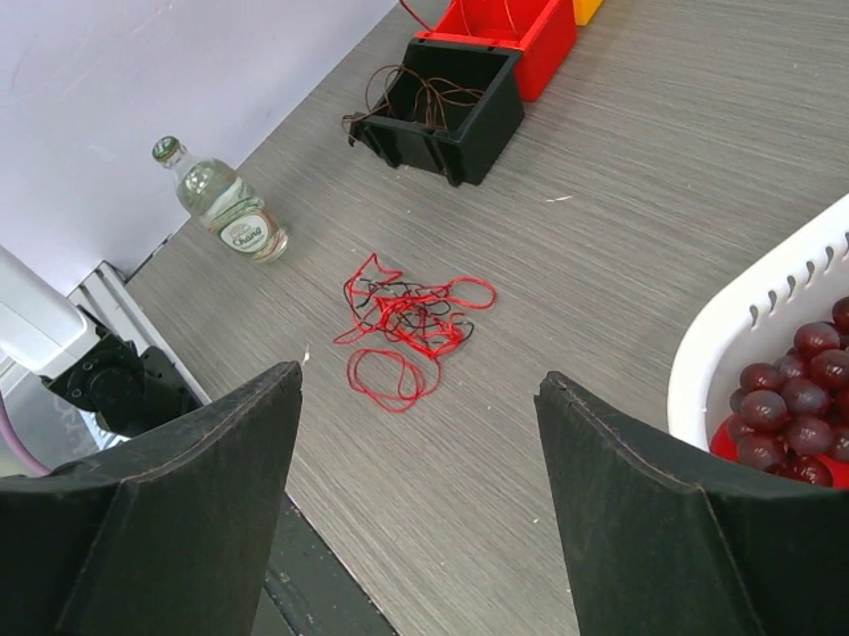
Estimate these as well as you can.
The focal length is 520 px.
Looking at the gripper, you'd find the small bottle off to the left in this shot.
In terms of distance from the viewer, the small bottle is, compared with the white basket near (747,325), farther.
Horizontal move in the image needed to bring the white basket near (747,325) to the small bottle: left.
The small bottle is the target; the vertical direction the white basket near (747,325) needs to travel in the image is up.
